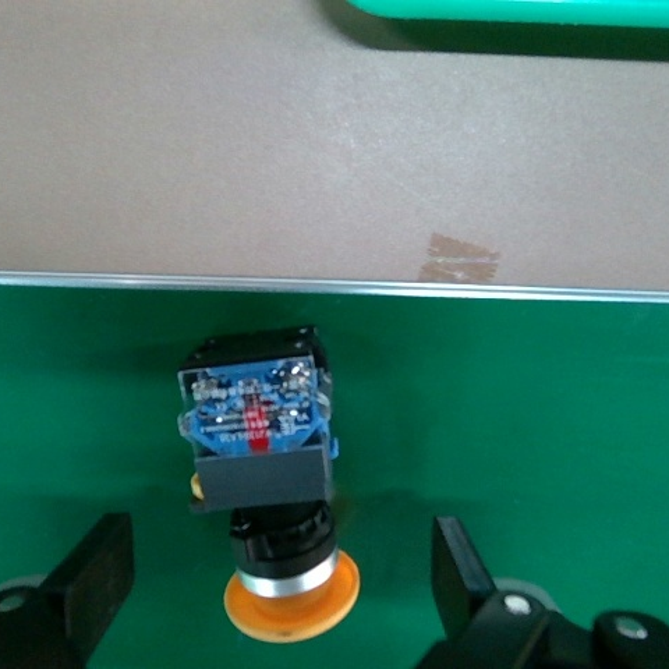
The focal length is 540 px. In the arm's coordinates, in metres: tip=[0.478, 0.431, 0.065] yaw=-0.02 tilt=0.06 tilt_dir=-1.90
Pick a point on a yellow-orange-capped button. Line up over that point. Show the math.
Yellow-orange-capped button: at (257, 446)
Spot straight below the gripper: (287, 533)
Gap right in the picture ≈ -0.005 m
Gap up in the picture ≈ 0.038 m
Picture right, in the arm's axes = (cos(yaw), sin(yaw)) = (cos(-0.02), sin(-0.02)) = (1.000, -0.020)
Picture up, in the arm's axes = (-sin(yaw), cos(yaw)) = (0.020, 1.000)
Move = gap right × picture right + gap up × picture up = -0.005 × (1.000, -0.020) + 0.038 × (0.020, 1.000) = (-0.004, 0.038) m
Goal = tip + move = (0.478, 0.431) + (-0.004, 0.038) = (0.474, 0.469) m
Distance to move = √((-0.004)² + 0.038²) = 0.038 m
Lined up before moving (within 0.02 m)? 0.038 ≥ 0.02, so no
